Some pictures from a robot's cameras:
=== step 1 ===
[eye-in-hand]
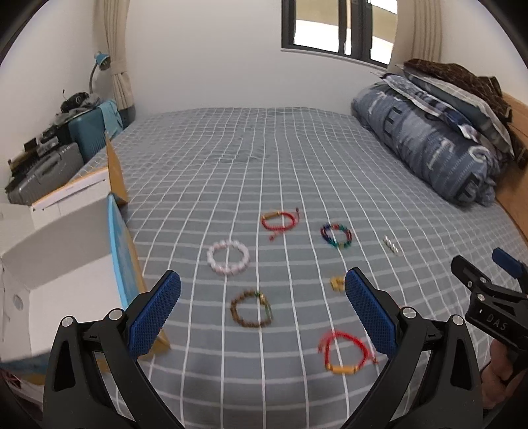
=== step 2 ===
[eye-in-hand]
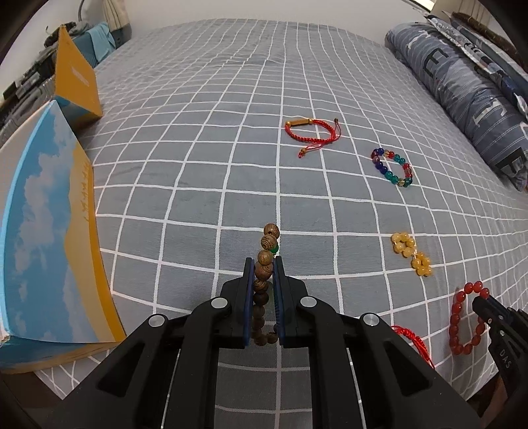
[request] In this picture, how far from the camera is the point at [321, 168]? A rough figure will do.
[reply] ~21cm
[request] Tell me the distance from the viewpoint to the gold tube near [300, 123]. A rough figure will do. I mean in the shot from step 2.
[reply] ~25cm
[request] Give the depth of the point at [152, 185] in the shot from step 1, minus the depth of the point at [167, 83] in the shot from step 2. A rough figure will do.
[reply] 20cm
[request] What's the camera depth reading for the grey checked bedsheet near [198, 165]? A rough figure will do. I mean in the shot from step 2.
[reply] ~20cm
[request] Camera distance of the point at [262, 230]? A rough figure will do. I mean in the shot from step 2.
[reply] ~17cm
